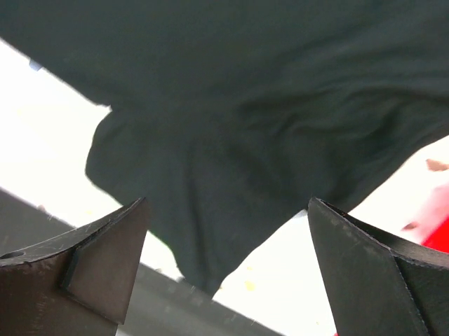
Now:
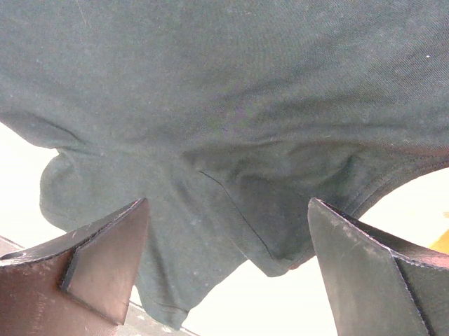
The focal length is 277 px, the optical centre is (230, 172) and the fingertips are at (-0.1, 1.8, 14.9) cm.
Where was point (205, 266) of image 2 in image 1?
[244, 229]
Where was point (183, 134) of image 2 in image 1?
[238, 89]
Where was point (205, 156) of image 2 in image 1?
[259, 110]
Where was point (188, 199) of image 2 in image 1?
[236, 156]
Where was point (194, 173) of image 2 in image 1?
[246, 128]
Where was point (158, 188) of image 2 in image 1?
[206, 145]
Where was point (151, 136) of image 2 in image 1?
[206, 93]
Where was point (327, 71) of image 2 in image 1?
[381, 25]
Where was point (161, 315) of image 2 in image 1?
[196, 281]
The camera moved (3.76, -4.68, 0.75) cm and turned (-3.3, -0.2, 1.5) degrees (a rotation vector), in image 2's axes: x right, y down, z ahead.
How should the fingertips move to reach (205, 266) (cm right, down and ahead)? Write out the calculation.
In image 1: (244, 229)
Lens distortion: small
Corrected for the turn = (244, 229) rotated by (3.3, 0.2, -1.5) degrees = (246, 212)
Shift in y = 212 - 266 = -54 px
Pixels from centre = 212 - 172 = 40 px
Depth = (focal length · move down - pixels from centre · move ahead) / shift = (277 · (-4.68) - 40 · 0.75) / (-54) = (-1296.36 - 30) / (-54) = -1326.36 / (-54) = 24.6 cm
Right of the camera = (x - centre x) · depth / focal length = (205 - 230) · 24.6 / 277 = -2.2 cm
Down from the camera = (y - centre y) · depth / focal length = (266 - 172) · 24.6 / 277 = 8.3 cm
Offset = (right, down, depth) - fingertips = (-2.2, 8.3, 24.6) - (-0.1, 1.8, 14.9) = (-2.1, 6.5, 9.7) cm
If I closed now, would that point be between the fingertips? no
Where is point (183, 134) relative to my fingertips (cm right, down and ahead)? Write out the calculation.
In image 1: (238, 89)
Lens distortion: small
Corrected for the turn = (238, 89) rotated by (3.3, 0.2, -1.5) degrees = (237, 71)
Shift in y = 71 - 134 = -63 px
Pixels from centre = 71 - 172 = -101 px
Depth = (focal length · move down - pixels from centre · move ahead) / shift = (277 · (-4.68) - (-101) · 0.75) / (-63) = (-1296.36 - (-75.75)) / (-63) = -1220.61 / (-63) = 19.4 cm
Right of the camera = (x - centre x) · depth / focal length = (183 - 230) · 19.4 / 277 = -3.3 cm
Down from the camera = (y - centre y) · depth / focal length = (134 - 172) · 19.4 / 277 = -2.7 cm
Offset = (right, down, depth) - fingertips = (-3.3, -2.7, 19.4) - (-0.1, 1.8, 14.9) = (-3.2, -4.5, 4.5) cm
If I closed now, would that point be between the fingertips? no
